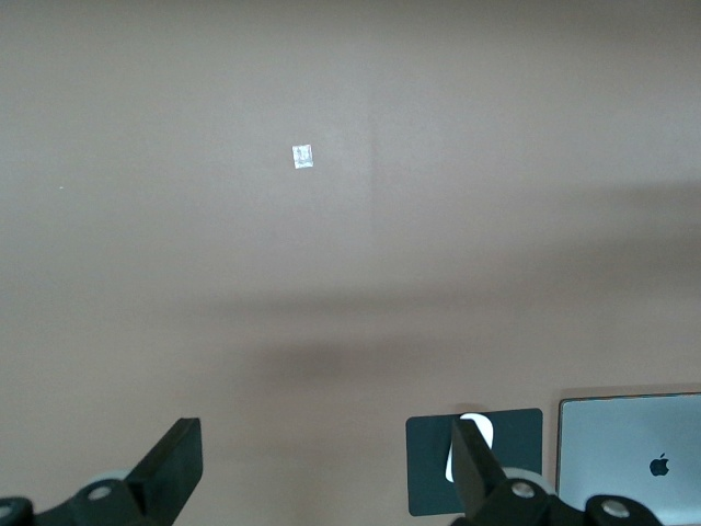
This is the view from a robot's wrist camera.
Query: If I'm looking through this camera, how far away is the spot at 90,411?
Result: Around 0.610 metres.
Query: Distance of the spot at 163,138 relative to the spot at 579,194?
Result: Estimated: 0.579 metres.
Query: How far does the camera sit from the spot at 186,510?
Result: Close to 0.638 metres.
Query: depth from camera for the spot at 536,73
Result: The camera is 0.571 metres from the spot at 536,73.
